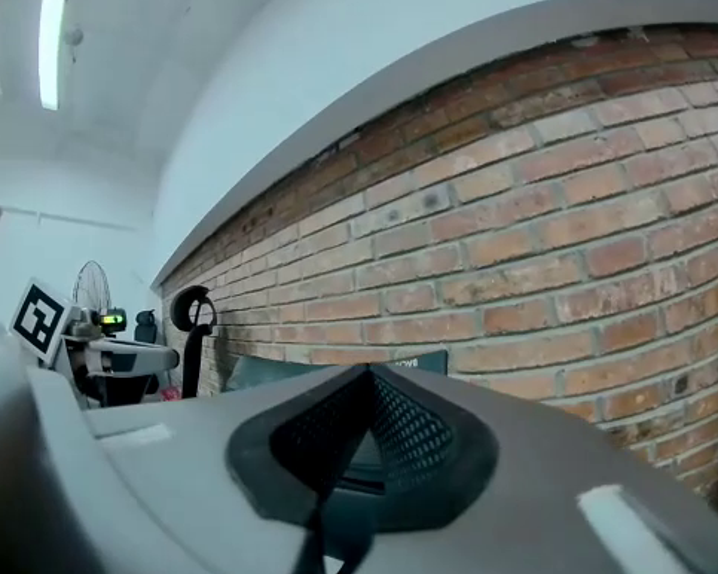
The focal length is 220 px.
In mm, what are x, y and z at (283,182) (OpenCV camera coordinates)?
(-257, -341, 677)

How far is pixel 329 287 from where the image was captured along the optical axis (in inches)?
21.87

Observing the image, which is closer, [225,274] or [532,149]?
[532,149]

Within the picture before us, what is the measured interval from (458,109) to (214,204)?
2.665 ft

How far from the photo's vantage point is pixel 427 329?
0.41 metres

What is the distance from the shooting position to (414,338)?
1.397 ft

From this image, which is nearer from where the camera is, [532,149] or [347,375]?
[347,375]

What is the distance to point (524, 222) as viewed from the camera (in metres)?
0.30

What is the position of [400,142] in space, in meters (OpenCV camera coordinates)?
(0.089, -0.319, 0.426)

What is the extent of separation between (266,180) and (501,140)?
24.79 inches

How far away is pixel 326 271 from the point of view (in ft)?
1.84

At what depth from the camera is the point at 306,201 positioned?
1.989ft

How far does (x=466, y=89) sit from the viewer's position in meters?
0.33

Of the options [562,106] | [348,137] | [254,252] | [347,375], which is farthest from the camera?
[254,252]

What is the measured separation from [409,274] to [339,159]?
1.175 ft

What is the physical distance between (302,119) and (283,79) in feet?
0.74

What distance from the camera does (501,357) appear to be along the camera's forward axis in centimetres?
33.1

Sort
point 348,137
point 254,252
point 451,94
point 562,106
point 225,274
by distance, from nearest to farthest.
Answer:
1. point 562,106
2. point 451,94
3. point 348,137
4. point 254,252
5. point 225,274

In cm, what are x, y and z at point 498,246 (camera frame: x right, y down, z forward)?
(23.2, -6.3, 32.8)

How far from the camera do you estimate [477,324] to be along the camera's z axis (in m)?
0.35

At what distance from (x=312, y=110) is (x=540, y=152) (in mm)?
458

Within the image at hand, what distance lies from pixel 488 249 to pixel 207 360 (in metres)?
1.39
